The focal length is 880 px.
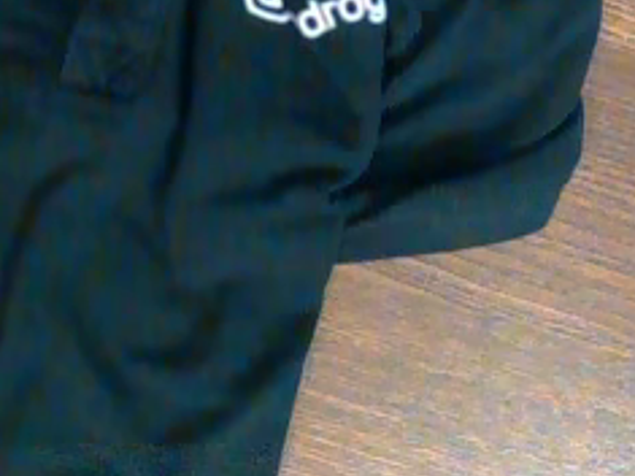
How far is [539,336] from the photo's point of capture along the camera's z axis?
31.7 centimetres

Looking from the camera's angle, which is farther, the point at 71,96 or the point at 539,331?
the point at 539,331

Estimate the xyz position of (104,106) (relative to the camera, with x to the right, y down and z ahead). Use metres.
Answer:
(-0.070, -0.043, 0.283)

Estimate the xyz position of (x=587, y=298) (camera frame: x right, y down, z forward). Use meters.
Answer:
(0.095, 0.022, 0.318)

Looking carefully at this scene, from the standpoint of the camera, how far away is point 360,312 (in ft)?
1.02

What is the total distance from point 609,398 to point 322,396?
0.10 m

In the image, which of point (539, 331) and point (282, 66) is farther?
point (539, 331)

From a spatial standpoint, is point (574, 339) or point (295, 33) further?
point (574, 339)

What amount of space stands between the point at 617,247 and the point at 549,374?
0.05 meters

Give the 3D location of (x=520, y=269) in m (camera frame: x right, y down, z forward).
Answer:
(0.071, 0.011, 0.315)

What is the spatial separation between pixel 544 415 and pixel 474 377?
0.03 m

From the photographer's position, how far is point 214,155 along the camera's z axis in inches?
11.17

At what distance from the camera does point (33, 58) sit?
28.5 centimetres

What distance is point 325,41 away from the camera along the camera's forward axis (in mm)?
287

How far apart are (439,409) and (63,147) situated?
15.8 cm

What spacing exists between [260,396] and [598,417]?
0.398 ft

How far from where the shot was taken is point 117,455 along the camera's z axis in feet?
0.97

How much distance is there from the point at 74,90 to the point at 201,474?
136 millimetres

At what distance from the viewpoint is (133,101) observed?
283 mm

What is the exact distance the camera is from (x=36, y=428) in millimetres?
293

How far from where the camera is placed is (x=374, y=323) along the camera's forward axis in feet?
1.02
